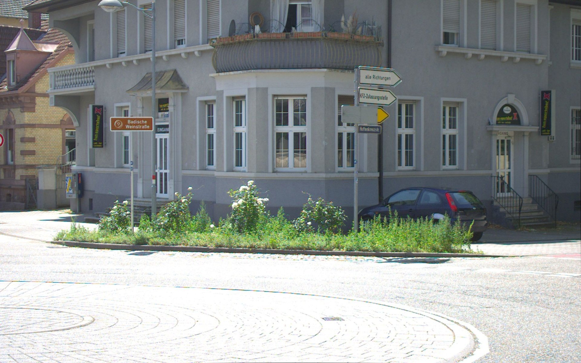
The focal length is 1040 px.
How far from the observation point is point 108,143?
3825 cm

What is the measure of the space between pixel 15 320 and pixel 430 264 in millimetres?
10860

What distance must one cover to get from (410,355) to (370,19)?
2336 cm

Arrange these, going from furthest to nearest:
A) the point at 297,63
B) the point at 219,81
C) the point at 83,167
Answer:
the point at 83,167, the point at 219,81, the point at 297,63

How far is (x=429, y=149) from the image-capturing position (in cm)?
3284

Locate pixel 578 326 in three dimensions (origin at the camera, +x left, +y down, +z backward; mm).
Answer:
(-3044, 1553, -10905)

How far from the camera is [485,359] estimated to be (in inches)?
340

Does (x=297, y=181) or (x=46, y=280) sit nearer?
(x=46, y=280)

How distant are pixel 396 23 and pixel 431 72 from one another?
2.06 metres

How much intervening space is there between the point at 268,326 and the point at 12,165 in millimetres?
41886

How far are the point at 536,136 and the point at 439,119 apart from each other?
4.71 metres

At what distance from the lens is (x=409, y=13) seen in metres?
32.0

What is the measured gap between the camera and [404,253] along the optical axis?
2101 centimetres

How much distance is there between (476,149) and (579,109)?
7732mm

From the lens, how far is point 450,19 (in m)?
33.1

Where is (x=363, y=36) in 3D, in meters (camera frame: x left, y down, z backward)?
(-2.17, -4.04, -29.79)

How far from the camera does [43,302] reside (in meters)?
12.4

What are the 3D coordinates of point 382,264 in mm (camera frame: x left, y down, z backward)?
(-1795, 1638, -19740)

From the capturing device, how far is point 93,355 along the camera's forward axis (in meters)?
8.28

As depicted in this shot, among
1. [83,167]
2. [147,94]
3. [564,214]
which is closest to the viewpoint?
[147,94]

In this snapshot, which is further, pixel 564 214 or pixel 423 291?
pixel 564 214

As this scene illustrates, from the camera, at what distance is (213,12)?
33.2 meters
